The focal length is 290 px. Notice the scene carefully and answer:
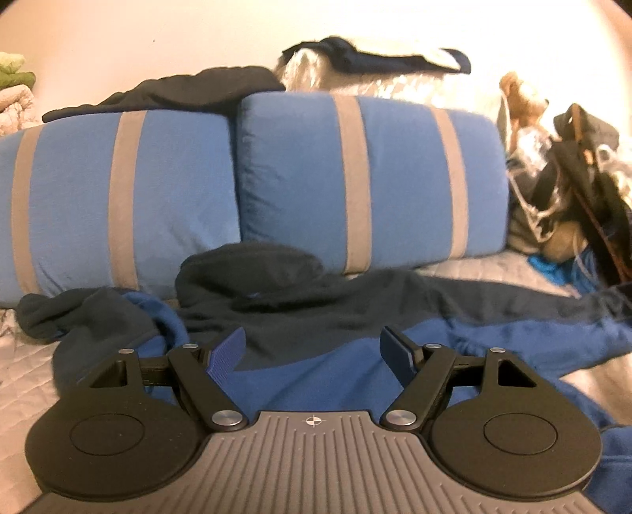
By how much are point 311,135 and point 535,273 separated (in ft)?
1.836

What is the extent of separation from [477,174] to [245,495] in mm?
670

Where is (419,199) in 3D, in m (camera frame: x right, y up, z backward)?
(0.199, 0.120, -0.511)

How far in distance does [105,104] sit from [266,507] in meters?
0.622

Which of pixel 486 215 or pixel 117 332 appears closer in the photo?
pixel 117 332

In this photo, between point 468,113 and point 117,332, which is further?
point 468,113

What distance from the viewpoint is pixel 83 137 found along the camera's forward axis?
0.339m

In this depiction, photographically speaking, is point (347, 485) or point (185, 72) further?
point (185, 72)

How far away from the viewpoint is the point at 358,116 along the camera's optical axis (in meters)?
0.478

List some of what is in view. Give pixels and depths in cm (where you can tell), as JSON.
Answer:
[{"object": "quilted bed", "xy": [24, 380]}, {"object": "thick fleece hoodie", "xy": [316, 372], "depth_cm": 28.3}]

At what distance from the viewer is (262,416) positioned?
0.205 feet

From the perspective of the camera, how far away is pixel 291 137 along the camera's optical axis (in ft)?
1.482

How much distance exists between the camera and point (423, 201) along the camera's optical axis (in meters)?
0.514

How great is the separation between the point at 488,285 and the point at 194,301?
0.452 metres

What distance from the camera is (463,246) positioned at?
1.838ft

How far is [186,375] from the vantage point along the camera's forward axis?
0.255 feet

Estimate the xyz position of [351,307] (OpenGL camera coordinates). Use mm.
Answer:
(50, -56, -376)

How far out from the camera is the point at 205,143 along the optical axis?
437 mm
